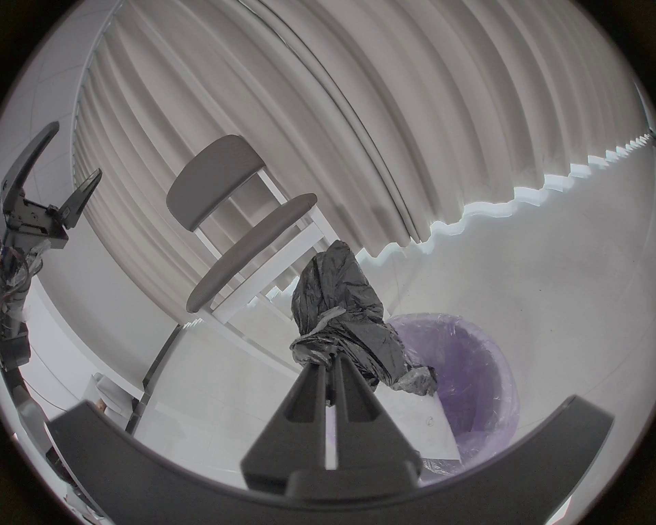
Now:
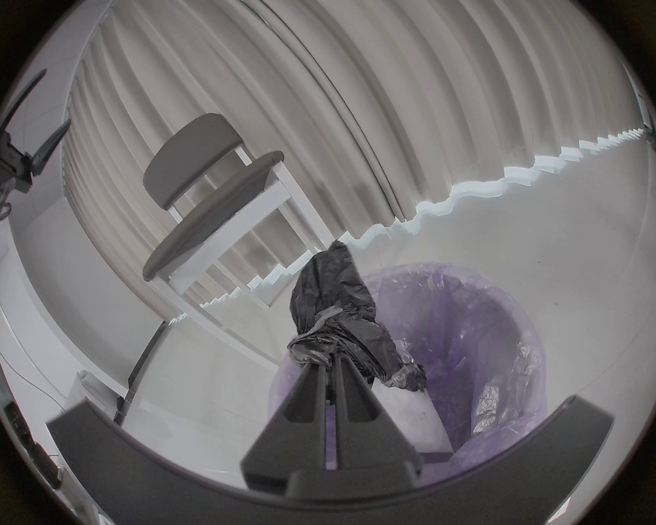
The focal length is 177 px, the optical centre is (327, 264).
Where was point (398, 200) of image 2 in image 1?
[414, 223]
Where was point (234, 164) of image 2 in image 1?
[255, 183]
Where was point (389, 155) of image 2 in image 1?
[407, 181]
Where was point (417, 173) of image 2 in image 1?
[431, 195]
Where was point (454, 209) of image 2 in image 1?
[466, 229]
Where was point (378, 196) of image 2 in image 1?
[395, 218]
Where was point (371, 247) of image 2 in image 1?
[388, 266]
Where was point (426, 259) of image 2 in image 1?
[439, 282]
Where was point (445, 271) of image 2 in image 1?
[457, 323]
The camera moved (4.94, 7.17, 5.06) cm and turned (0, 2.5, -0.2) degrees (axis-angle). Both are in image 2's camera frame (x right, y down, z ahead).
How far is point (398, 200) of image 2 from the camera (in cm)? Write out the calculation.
Same point in image 1: (414, 223)
Lens distortion: too large to triangulate
Estimated depth ≈ 58.5 cm
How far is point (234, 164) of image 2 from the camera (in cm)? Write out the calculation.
Same point in image 1: (255, 183)
Lens distortion: too large to triangulate
Estimated depth ≈ 66.5 cm
